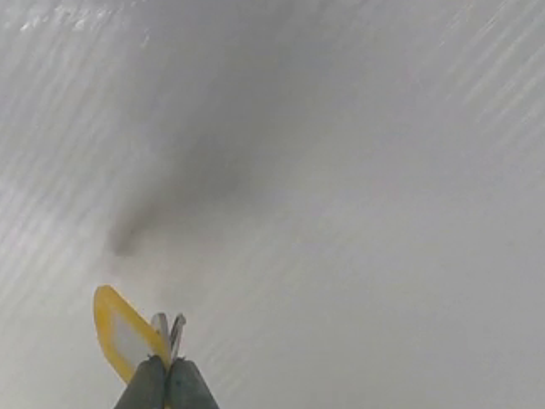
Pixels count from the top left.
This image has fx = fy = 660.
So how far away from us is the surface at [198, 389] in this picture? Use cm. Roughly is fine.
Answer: 11 cm
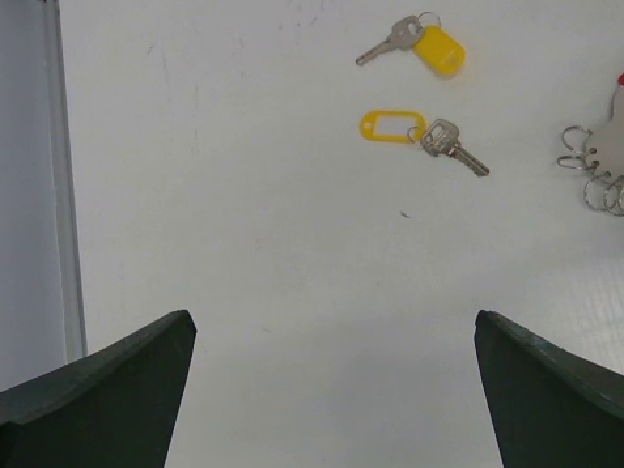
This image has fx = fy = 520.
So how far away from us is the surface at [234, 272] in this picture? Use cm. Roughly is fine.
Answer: 40 cm
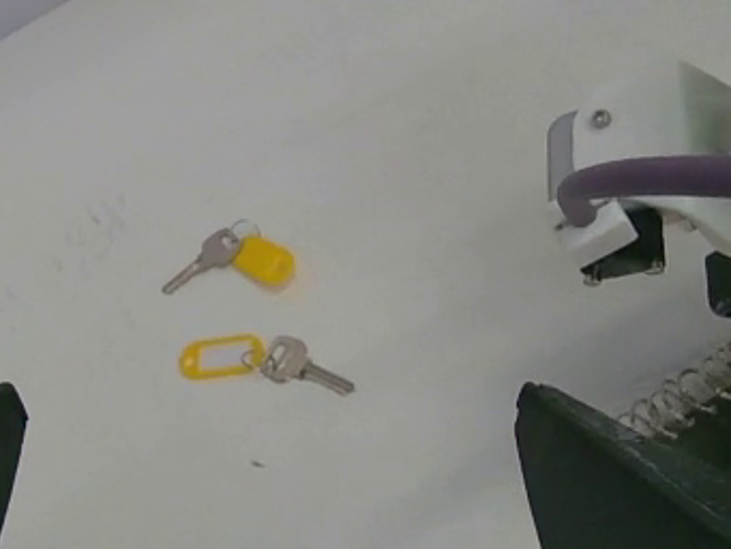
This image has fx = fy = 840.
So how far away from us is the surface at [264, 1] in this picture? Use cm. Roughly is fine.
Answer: 59 cm
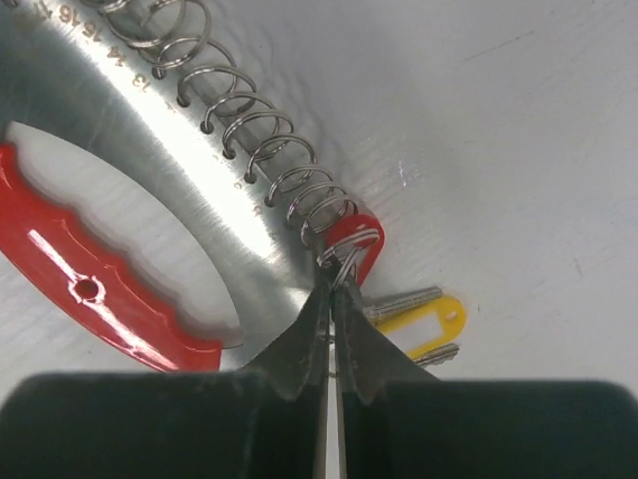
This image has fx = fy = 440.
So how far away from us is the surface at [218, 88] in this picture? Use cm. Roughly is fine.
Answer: 14 cm
